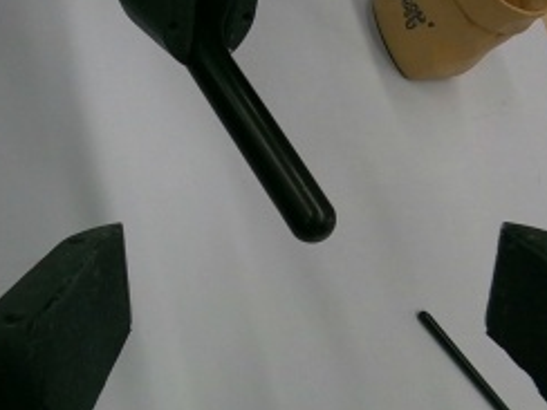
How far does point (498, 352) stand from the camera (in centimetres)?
28.7

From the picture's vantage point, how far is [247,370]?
8.47 inches

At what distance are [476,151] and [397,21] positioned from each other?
0.338 ft

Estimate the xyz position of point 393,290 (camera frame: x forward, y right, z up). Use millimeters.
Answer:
(266, 66, -47)

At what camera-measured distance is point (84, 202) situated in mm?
207

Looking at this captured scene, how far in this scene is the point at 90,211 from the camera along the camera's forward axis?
20.8cm

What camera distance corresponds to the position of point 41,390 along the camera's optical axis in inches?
2.52

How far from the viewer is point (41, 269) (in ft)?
0.25

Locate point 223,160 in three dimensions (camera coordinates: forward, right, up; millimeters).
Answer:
(245, -25, 22)

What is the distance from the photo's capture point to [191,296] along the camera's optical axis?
215 mm

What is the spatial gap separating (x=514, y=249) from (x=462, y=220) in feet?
0.77

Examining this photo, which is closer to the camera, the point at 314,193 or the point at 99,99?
the point at 314,193

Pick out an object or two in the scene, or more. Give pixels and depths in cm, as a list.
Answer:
- thin black brush [487, 395]: 27.0 cm
- small tan cup [453, 14]: 28.1 cm

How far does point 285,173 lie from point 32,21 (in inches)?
6.81

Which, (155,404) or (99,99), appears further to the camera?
(99,99)

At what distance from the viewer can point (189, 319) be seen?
21.1 centimetres

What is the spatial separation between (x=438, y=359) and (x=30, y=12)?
27.0 centimetres

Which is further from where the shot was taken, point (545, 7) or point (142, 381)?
point (545, 7)
